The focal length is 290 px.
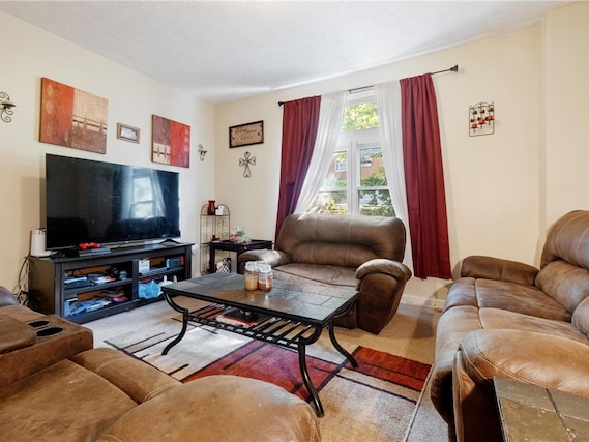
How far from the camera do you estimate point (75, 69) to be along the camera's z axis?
271 centimetres

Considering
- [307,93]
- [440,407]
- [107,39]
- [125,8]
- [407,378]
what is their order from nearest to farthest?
[440,407] < [407,378] < [125,8] < [107,39] < [307,93]

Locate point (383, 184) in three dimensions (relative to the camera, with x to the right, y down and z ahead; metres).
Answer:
(1.01, -0.42, 3.36)

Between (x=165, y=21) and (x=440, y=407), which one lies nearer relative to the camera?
(x=440, y=407)

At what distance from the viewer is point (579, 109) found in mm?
2421

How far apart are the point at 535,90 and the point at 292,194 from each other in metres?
2.52

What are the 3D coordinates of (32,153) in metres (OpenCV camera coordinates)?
(-2.31, -0.59, 2.42)

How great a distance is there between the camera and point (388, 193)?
335cm

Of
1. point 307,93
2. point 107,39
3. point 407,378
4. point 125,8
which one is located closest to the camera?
point 407,378

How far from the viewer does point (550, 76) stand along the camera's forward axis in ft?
8.20

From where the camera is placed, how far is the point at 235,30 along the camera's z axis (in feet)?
8.44

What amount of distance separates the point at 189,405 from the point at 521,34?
12.3 ft

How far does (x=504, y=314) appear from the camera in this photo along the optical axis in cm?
156

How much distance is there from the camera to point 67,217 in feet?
7.98

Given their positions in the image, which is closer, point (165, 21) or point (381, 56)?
point (165, 21)

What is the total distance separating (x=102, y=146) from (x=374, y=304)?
120 inches

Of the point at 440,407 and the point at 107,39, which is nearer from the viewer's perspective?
the point at 440,407

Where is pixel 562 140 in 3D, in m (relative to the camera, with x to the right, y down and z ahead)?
(2.18, -0.66, 2.47)

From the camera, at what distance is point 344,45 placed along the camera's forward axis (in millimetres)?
2829

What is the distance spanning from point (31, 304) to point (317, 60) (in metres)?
3.60

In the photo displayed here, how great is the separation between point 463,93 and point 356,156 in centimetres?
119

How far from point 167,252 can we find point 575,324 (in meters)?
3.22

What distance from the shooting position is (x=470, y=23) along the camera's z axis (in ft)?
8.44
